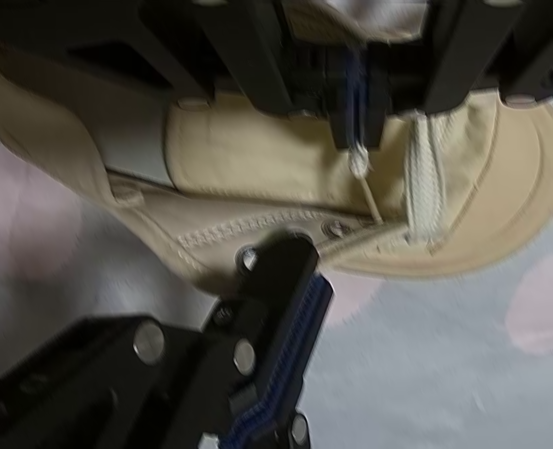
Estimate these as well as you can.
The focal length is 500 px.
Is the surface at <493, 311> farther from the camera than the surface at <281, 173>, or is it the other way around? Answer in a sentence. Between the surface at <493, 311> and the surface at <281, 173>, the object deeper in the scene is the surface at <493, 311>.
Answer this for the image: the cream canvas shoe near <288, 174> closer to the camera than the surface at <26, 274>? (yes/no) yes
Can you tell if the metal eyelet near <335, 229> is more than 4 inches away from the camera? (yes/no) yes
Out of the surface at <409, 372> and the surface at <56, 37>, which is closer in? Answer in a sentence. The surface at <409, 372> and the surface at <56, 37> differ in depth, and the closer of them is the surface at <56, 37>.
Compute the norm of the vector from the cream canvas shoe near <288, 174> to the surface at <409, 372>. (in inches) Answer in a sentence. Measured point to point, the cream canvas shoe near <288, 174> and the surface at <409, 372> are 6.2 inches apart.
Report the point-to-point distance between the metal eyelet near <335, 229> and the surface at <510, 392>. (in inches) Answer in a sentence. In the real scene, the metal eyelet near <335, 229> and the surface at <510, 392> are separated by 8.1 inches, point to point.
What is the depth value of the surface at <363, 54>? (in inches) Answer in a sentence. From the viewpoint of this photo, the surface at <363, 54> is 4.4 inches away.
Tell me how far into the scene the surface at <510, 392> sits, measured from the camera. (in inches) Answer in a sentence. The estimated depth of the surface at <510, 392> from the camera is 11.5 inches.
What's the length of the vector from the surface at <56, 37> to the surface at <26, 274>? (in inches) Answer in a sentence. From the surface at <56, 37> to the surface at <26, 274> it is 7.7 inches.
